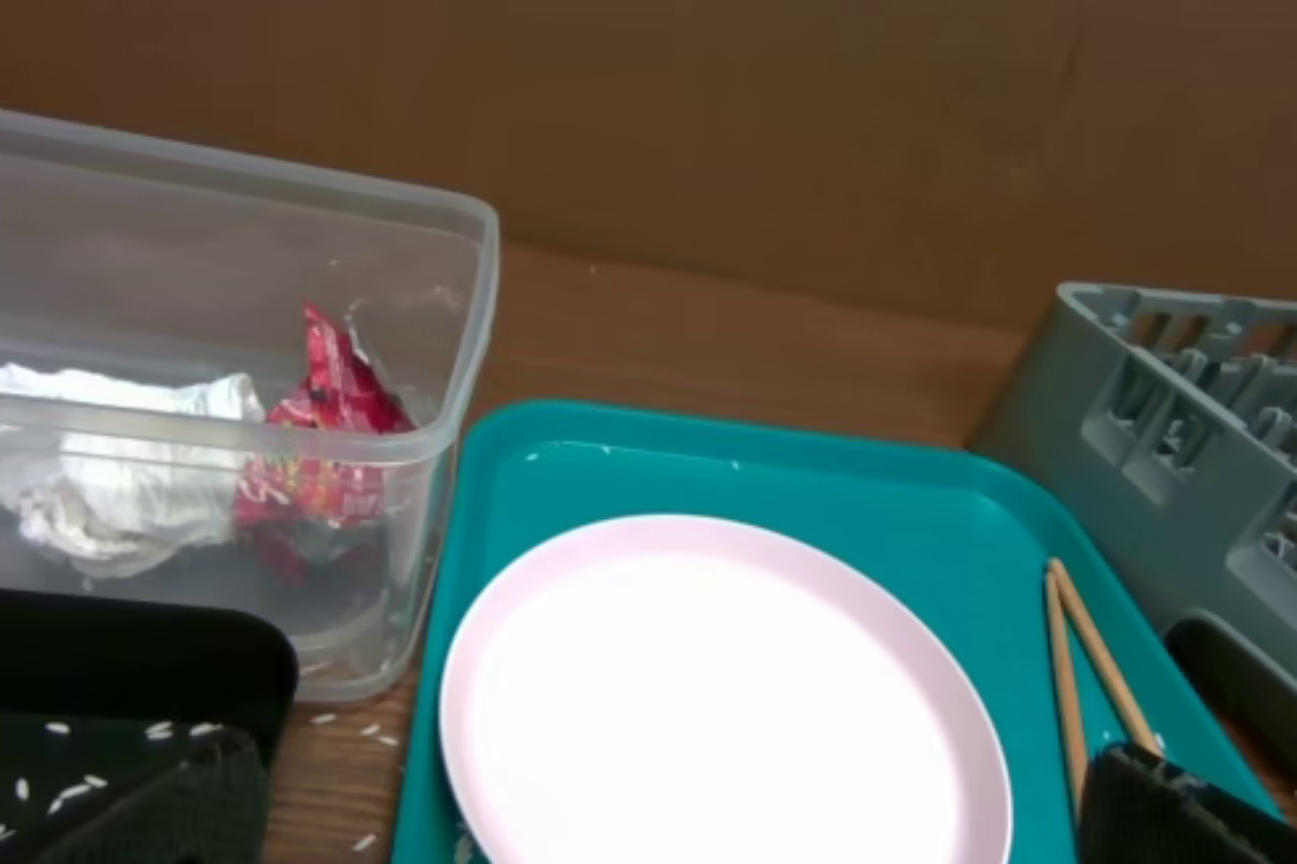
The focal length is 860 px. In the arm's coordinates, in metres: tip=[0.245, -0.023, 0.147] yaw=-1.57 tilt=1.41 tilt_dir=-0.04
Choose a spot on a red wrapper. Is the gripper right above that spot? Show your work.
Red wrapper: at (303, 500)
Going straight down, the gripper lands: below the picture
Offset right in the picture ≈ -0.084 m
Offset up in the picture ≈ 0.121 m
Picture right, in the arm's axes = (cos(yaw), sin(yaw)) = (cos(-1.57), sin(-1.57)) = (0.001, -1.000)
Picture up, in the arm's axes = (-sin(yaw), cos(yaw)) = (1.000, 0.001)
Move = offset right * picture right + offset up * picture up = -0.084 * (0.001, -1.000) + 0.121 * (1.000, 0.001) = (0.121, 0.084) m
New position = tip + move = (0.245, -0.023) + (0.121, 0.084) = (0.366, 0.061) m
Length of the move = sqrt(0.121^2 + 0.084^2) = 0.147 m
Lined up (within 0.02 m)? 0.147 >= 0.02, so no
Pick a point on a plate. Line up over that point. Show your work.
Plate: at (723, 749)
Going straight down, the gripper lands: below the picture
Offset right in the picture ≈ 0.052 m
Offset up in the picture ≈ 0.120 m
Picture right, in the arm's axes = (cos(yaw), sin(yaw)) = (cos(-1.57), sin(-1.57)) = (0.001, -1.000)
Picture up, in the arm's axes = (-sin(yaw), cos(yaw)) = (1.000, 0.001)
Move = offset right * picture right + offset up * picture up = 0.052 * (0.001, -1.000) + 0.120 * (1.000, 0.001) = (0.120, -0.052) m
New position = tip + move = (0.245, -0.023) + (0.120, -0.052) = (0.365, -0.075) m
Length of the move = sqrt(0.120^2 + (-0.052)^2) = 0.131 m
Lined up to begin with (within 0.02 m)? 0.131 >= 0.02, so no
